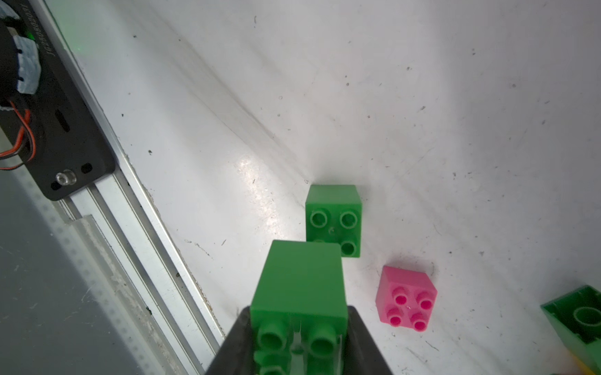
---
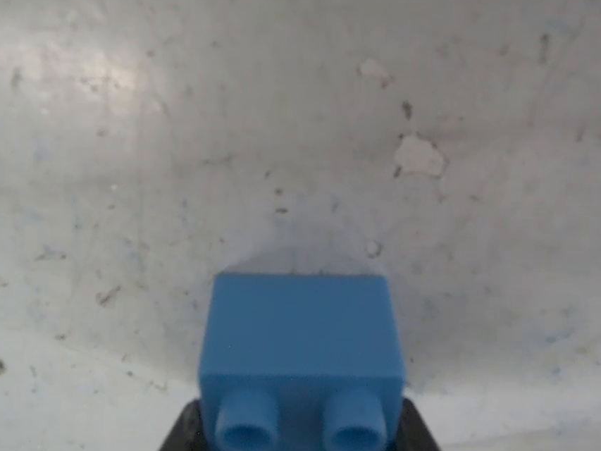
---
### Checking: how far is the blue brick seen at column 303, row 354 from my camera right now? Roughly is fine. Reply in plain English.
I'd estimate 8 cm.

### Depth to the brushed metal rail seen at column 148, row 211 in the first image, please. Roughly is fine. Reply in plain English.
Looks like 19 cm.

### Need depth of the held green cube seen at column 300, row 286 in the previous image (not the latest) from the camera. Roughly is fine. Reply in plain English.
That's 8 cm.

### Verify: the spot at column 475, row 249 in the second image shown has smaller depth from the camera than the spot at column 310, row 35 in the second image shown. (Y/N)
N

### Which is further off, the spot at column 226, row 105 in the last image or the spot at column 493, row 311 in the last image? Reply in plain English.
I'd go with the spot at column 493, row 311 in the last image.

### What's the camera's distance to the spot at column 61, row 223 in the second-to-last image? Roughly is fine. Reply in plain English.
About 20 cm.

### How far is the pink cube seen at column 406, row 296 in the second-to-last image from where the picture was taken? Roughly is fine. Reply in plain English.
Around 15 cm.

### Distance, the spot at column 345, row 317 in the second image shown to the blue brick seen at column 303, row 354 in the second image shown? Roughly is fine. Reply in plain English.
Around 1 cm.

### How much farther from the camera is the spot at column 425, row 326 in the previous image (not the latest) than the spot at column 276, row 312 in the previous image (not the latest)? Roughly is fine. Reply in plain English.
Around 8 cm deeper.

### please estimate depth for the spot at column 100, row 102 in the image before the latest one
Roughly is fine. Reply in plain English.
Estimated at 17 cm.

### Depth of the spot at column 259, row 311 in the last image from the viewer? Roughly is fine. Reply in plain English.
Maybe 8 cm.

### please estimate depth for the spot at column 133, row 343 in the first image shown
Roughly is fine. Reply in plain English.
The depth is 23 cm.

